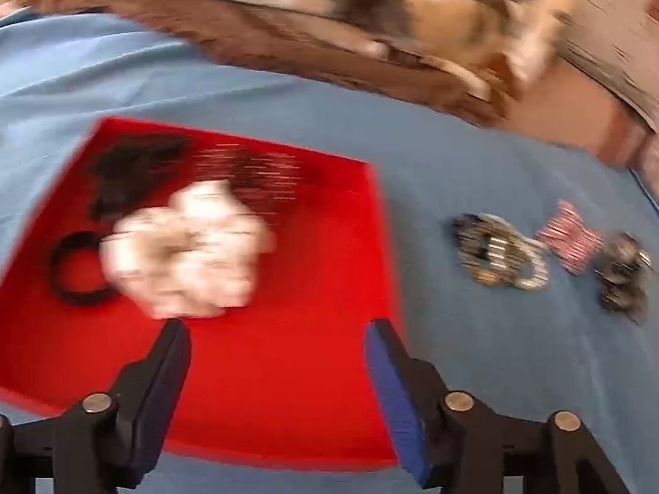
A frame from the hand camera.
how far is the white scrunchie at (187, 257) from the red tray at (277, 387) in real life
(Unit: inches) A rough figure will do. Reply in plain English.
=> The Euclidean distance from the red tray at (277, 387) to the white scrunchie at (187, 257) measures 4 inches.
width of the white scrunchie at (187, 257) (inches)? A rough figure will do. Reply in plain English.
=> From the image, the width of the white scrunchie at (187, 257) is estimated at 4 inches.
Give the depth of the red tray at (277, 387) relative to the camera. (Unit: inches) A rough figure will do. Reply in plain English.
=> In camera coordinates, the red tray at (277, 387) has a depth of 8 inches.
